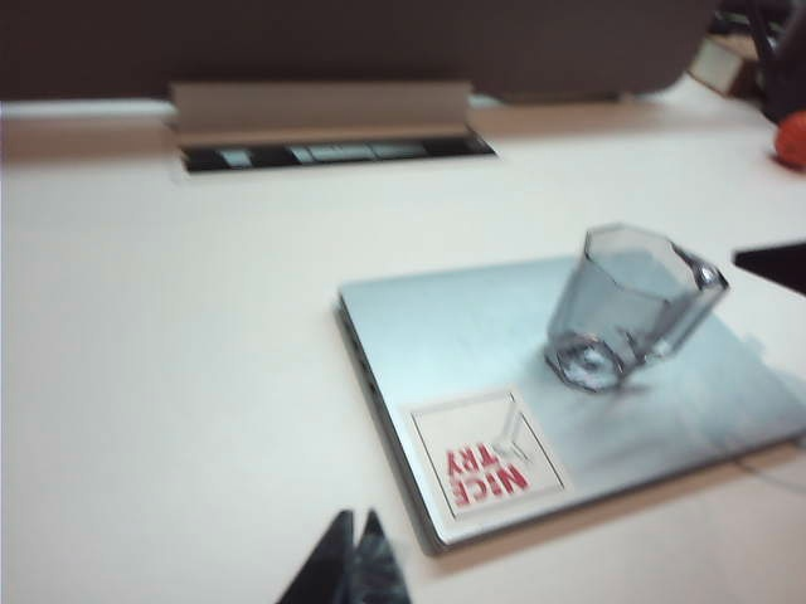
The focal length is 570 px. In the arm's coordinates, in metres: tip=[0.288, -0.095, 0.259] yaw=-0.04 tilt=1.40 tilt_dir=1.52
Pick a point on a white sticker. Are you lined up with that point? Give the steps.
White sticker: pixel (484, 456)
Going straight down, the gripper lands: below the picture
Gap right in the picture ≈ 0.078 m
Gap up in the picture ≈ 0.175 m
Picture right, in the arm's axes = (cos(yaw), sin(yaw)) = (cos(-0.04), sin(-0.04)) = (0.999, -0.040)
Picture up, in the arm's axes = (-sin(yaw), cos(yaw)) = (0.040, 0.999)
Move = gap right · picture right + gap up · picture up = 0.078 · (0.999, -0.040) + 0.175 · (0.040, 0.999) = (0.085, 0.172) m
Goal = tip + move = (0.288, -0.095) + (0.085, 0.172) = (0.373, 0.077) m
Length of the move = √(0.085² + 0.172²) = 0.192 m
Lined up (within 0.02 m)? 0.192 ≥ 0.02, so no
